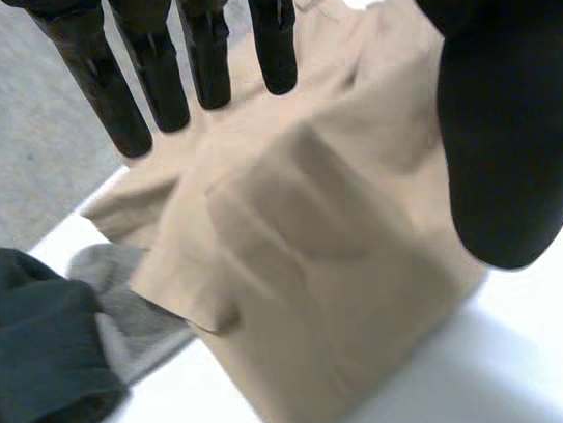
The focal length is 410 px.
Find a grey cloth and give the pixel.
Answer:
(118, 314)

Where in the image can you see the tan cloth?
(320, 258)

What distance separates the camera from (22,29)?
0.564 metres

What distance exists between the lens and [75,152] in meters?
0.638

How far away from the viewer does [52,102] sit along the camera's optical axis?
0.604m

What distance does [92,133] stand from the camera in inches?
25.38

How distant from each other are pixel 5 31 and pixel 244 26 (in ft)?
1.223

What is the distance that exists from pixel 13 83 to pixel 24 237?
0.755 ft

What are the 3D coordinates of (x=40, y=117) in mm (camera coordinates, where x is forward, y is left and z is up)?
(601, 357, 139)

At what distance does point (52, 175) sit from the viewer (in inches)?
24.72

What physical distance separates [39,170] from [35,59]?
16.1cm

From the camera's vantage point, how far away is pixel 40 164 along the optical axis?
61.6 cm

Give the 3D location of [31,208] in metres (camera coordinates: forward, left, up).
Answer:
(0.623, 0.387, 0.004)

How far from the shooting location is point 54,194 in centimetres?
63.6

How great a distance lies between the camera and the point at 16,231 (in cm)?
61.8
